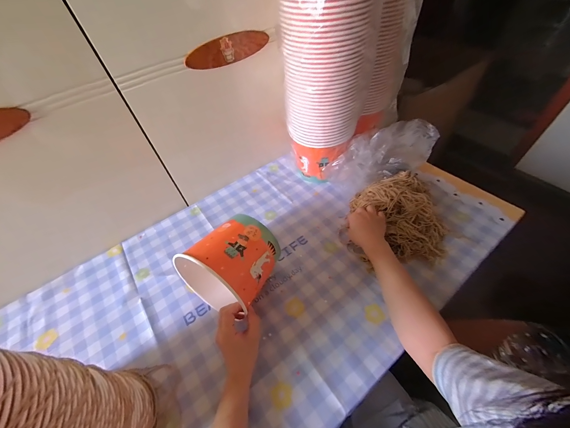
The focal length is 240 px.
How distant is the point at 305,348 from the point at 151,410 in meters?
0.261

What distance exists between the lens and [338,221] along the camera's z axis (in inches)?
23.83

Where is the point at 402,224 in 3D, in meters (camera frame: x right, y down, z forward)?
(0.254, 0.024, 0.518)

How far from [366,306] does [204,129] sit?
57.5 cm

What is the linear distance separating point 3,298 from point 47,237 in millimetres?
157

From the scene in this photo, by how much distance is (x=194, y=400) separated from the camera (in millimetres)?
393

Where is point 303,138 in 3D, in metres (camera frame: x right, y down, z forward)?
(0.045, -0.181, 0.577)

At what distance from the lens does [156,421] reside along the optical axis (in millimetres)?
377

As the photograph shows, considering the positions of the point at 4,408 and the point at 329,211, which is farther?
the point at 329,211

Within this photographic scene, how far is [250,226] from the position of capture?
17.25 inches

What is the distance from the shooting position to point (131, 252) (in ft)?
1.933

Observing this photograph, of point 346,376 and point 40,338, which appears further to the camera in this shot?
point 40,338

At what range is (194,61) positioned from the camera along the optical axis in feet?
1.553

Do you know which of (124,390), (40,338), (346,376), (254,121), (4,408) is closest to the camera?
(4,408)

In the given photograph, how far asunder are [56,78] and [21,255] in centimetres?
47.5

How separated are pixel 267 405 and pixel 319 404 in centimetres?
8.1

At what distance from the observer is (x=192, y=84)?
0.582 m

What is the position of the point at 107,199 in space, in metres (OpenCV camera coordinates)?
(-0.548, -0.043, 0.740)

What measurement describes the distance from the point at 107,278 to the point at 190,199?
0.268 meters

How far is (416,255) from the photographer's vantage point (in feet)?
1.686

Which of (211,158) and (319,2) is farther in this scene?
(211,158)

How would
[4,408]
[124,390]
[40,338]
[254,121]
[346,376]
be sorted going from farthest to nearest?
[254,121]
[40,338]
[346,376]
[124,390]
[4,408]

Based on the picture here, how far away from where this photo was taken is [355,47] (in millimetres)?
437
